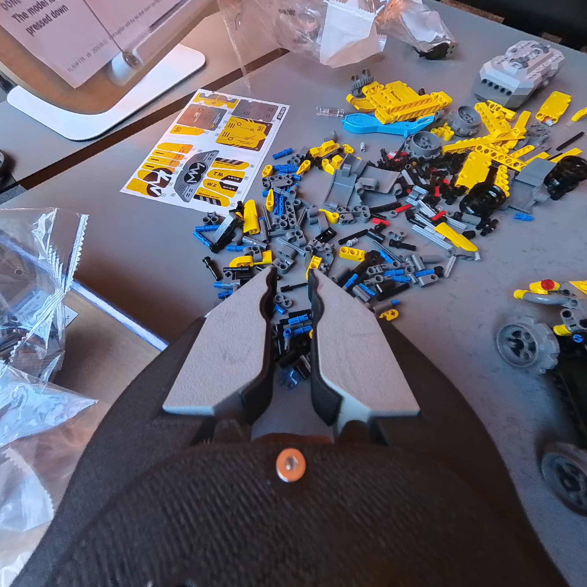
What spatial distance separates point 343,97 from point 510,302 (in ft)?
1.024

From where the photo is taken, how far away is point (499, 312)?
20.5cm

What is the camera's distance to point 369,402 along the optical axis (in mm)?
66

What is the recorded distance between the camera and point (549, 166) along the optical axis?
24.4 centimetres

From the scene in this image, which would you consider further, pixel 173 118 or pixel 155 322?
pixel 173 118

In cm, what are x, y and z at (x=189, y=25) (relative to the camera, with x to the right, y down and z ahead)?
(-11.4, -29.2, 26.8)

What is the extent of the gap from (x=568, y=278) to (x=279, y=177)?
28.2 cm

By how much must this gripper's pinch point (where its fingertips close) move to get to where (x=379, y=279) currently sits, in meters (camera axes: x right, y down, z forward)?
(0.074, 0.003, 0.059)

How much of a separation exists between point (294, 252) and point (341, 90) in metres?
0.265

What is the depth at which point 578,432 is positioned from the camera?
0.155 metres

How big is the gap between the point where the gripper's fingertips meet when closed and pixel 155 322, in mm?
129

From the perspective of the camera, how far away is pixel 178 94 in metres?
0.326

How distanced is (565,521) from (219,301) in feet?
0.885

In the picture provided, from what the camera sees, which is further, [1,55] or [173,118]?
[173,118]

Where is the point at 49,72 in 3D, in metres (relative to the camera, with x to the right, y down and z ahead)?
(-0.187, -0.169, 0.188)

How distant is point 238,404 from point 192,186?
0.850 feet

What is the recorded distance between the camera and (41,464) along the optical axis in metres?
0.147

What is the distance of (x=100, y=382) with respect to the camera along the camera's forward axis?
7.08 inches

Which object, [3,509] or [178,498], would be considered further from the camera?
[3,509]

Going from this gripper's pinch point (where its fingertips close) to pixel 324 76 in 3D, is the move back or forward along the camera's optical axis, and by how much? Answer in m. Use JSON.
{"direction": "forward", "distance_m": 0.189}

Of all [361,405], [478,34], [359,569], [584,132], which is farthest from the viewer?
[478,34]

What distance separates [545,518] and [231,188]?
35.0cm

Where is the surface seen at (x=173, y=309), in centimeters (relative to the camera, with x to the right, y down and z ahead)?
(-10.1, 1.3, 20.6)

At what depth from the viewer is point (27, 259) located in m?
0.141

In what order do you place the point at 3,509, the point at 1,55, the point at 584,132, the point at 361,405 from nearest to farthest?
the point at 361,405
the point at 3,509
the point at 1,55
the point at 584,132

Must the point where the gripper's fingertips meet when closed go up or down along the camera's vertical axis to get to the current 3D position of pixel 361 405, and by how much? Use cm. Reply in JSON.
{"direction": "down", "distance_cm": 4.4}

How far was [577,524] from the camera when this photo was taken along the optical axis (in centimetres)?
15.0
